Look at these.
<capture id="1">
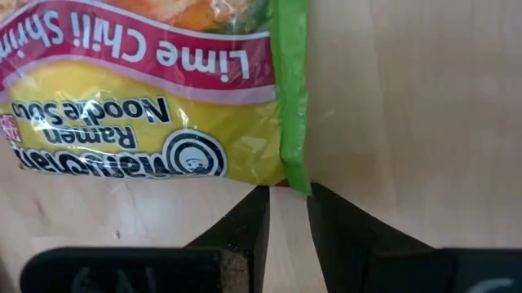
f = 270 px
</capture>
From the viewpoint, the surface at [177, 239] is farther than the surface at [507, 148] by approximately 5.4 cm.
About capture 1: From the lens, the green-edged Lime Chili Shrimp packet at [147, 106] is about 8.9 cm away.
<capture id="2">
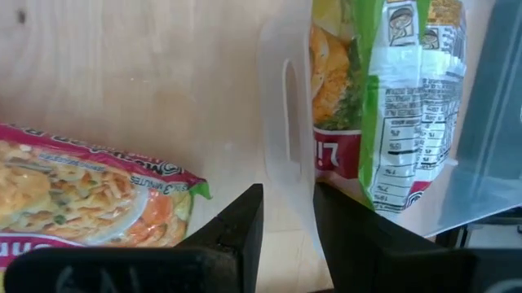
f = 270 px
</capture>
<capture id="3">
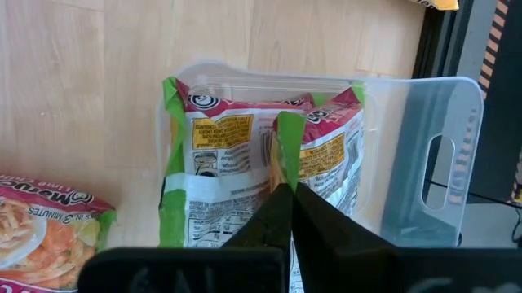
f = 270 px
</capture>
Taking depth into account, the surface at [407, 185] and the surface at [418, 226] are 3.7 cm apart.
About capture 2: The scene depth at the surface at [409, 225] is 25.3 cm.
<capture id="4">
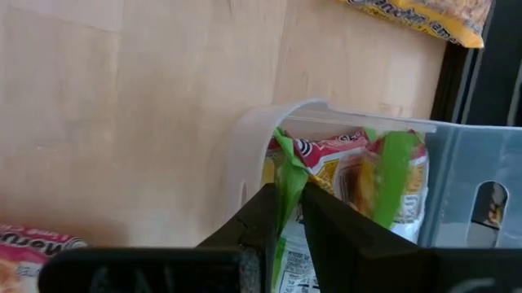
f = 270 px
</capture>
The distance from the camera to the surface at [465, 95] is 22.5 cm.
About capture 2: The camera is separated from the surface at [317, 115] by 9.4 cm.
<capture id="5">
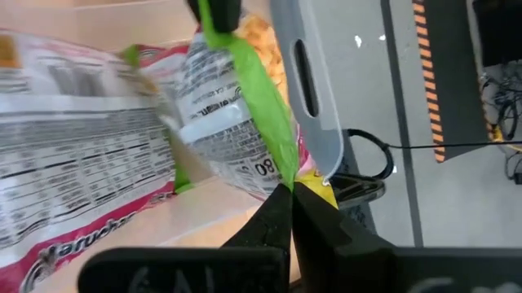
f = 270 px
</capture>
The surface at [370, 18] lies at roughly 137.3 cm from the camera.
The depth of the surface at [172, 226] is 21.1 cm.
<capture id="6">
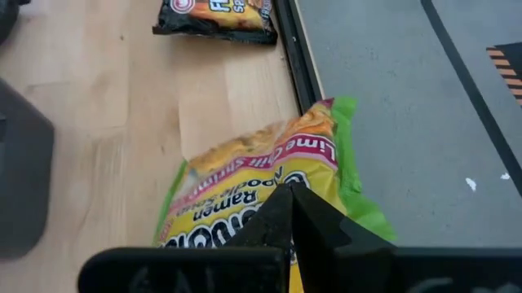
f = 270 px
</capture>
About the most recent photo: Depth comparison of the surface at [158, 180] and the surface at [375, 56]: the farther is the surface at [375, 56].
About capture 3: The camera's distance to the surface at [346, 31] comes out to 21.4 cm.
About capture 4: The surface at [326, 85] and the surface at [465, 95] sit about 13.2 cm from each other.
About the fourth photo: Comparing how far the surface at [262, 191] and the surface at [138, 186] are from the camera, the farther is the surface at [138, 186].
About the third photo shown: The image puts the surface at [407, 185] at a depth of 24.5 cm.
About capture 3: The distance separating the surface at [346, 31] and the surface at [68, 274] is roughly 26.0 cm.
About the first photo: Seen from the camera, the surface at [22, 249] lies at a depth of 18.7 cm.
